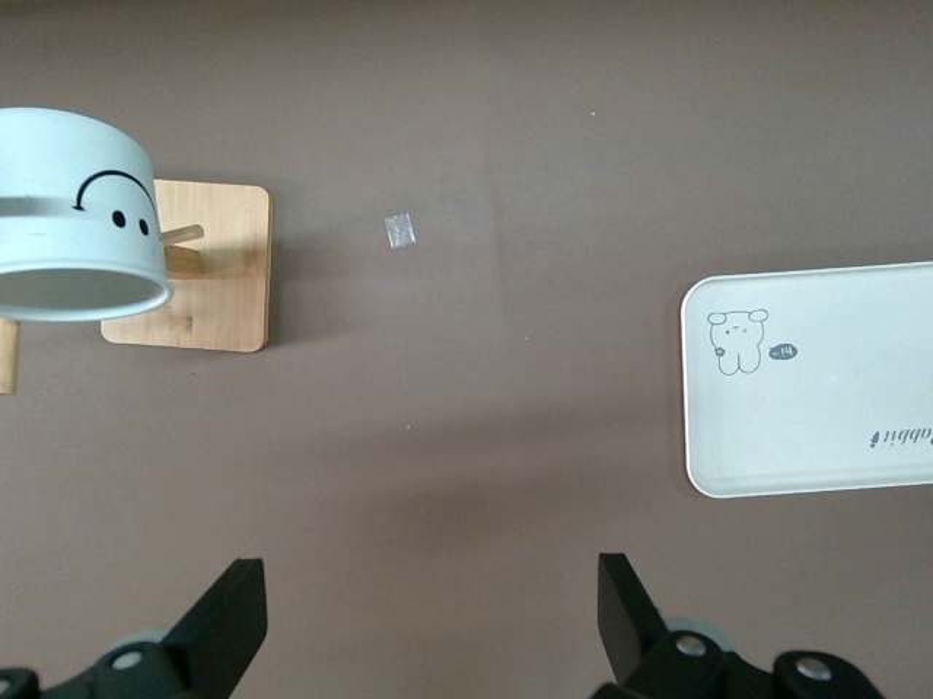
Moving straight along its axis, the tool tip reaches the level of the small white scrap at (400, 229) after 16in.
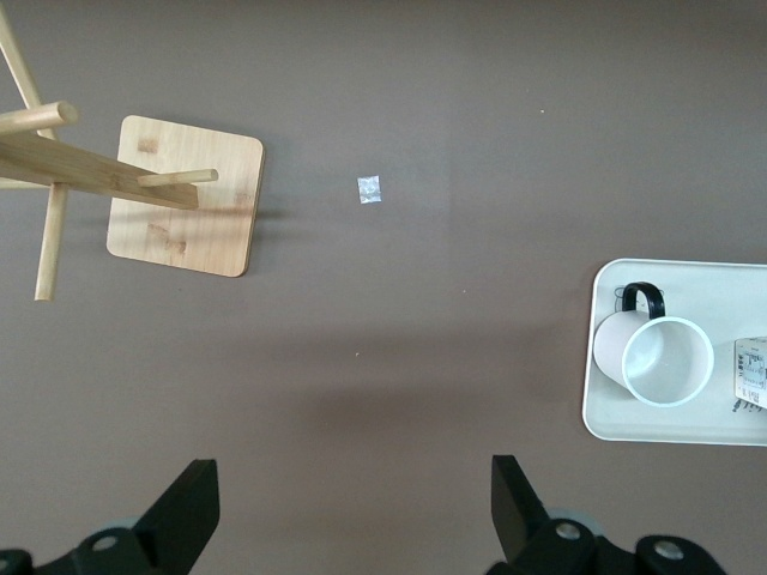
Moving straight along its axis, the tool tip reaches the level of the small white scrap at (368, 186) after 15in.
